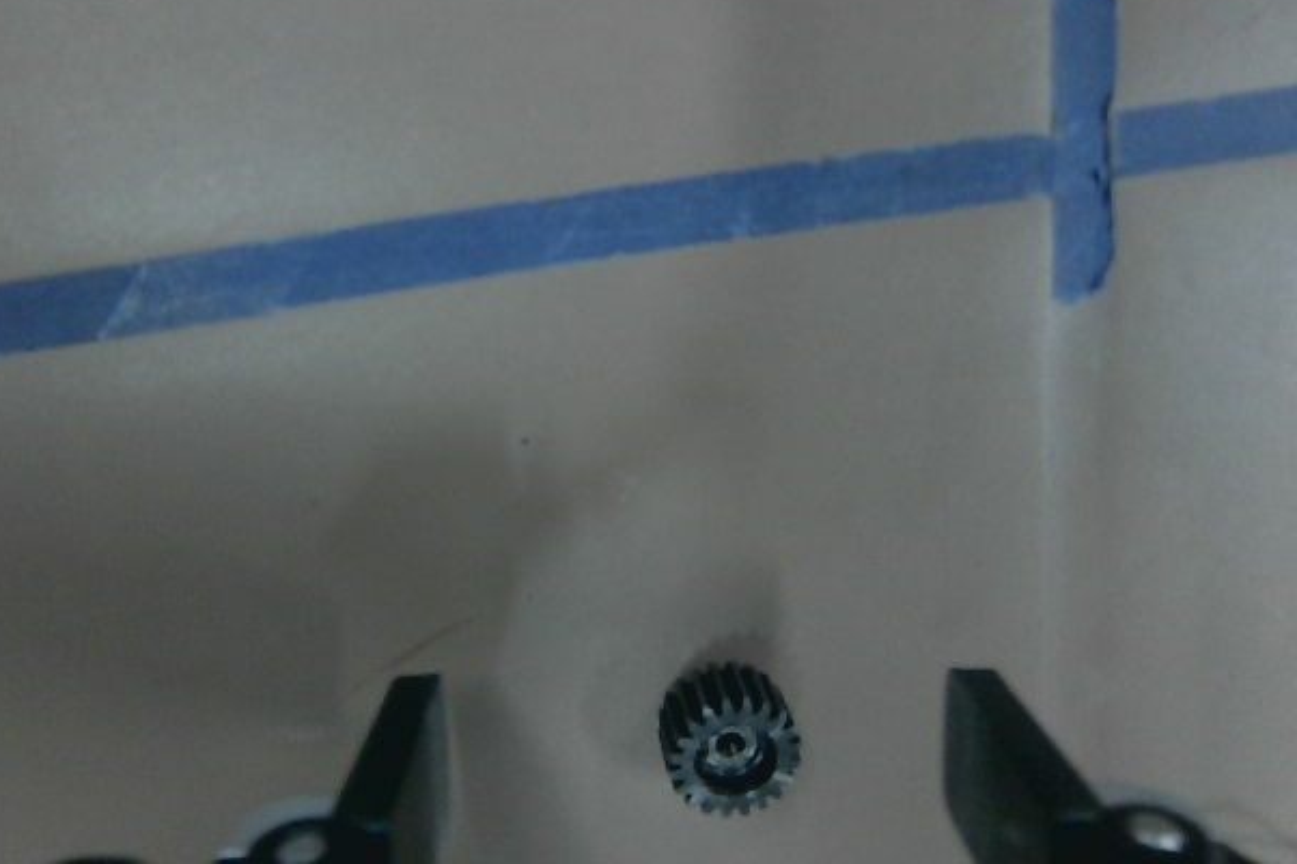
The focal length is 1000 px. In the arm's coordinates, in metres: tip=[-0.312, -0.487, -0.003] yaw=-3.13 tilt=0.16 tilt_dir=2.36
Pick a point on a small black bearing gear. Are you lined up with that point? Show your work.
Small black bearing gear: pixel (731, 742)
Where the gripper would land: (690, 709)
Gap right in the picture: about 0.006 m
Gap up in the picture: about -0.007 m
Picture right, in the arm's axes = (cos(yaw), sin(yaw)) = (cos(-3.13), sin(-3.13)) = (-1.000, -0.012)
Picture up, in the arm's axes = (-sin(yaw), cos(yaw)) = (0.012, -1.000)
Move = gap right * picture right + gap up * picture up = 0.006 * (-1.000, -0.012) + (-0.007) * (0.012, -1.000) = (-0.006, 0.007) m
New position = tip + move = (-0.312, -0.487) + (-0.006, 0.007) = (-0.318, -0.480) m
Distance to move = sqrt((-0.006)^2 + 0.007^2) = 0.009 m
Lined up (within 0.02 m)? 0.009 < 0.02, so yes
